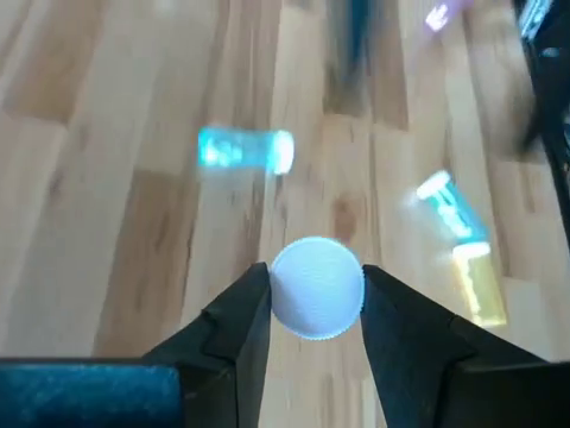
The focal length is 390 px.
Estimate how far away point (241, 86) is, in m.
0.301
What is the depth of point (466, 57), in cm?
42.6
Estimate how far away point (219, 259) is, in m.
0.249
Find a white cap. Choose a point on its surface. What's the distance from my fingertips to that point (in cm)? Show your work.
Where the fingertips would meet: at (322, 284), depth ≈ 11.0 cm
White cap: at (316, 269), depth ≈ 10.1 cm
Forward = object depth − fingertip depth = 10.1 − 11.0 = -0.9 cm
Right of the fingertips ≈ -0.2 cm
Down from the fingertips ≈ -0.5 cm
Distance = √(forward² + right² + down²) = √((-0.9)² + (-0.2)² + (-0.5)²) = 1.0 cm
